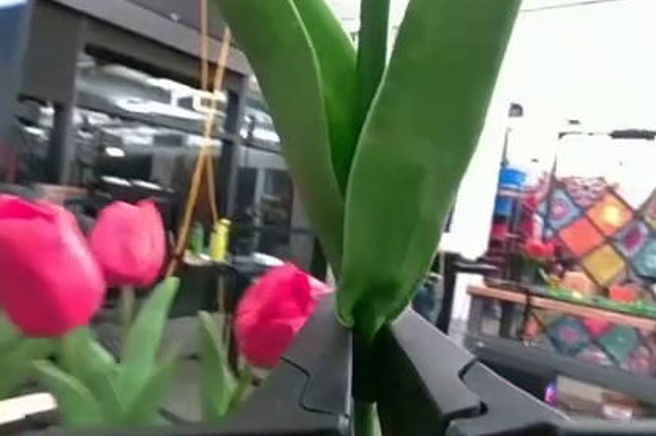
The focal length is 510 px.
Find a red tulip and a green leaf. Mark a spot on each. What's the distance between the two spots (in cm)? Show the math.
Red tulip: pixel (37, 261), depth ≈ 15.8 cm
Green leaf: pixel (422, 127), depth ≈ 8.1 cm
Offset across the image ≈ 10.8 cm
Depth offset = 15.8 - 8.1 = 7.7 cm
Straight-line distance = sqrt(offset across the image^2 + depth offset^2) = sqrt(10.8^2 + 7.7^2) = 13.3 cm
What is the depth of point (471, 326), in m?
3.13
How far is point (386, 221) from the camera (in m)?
0.09
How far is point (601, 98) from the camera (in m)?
3.88
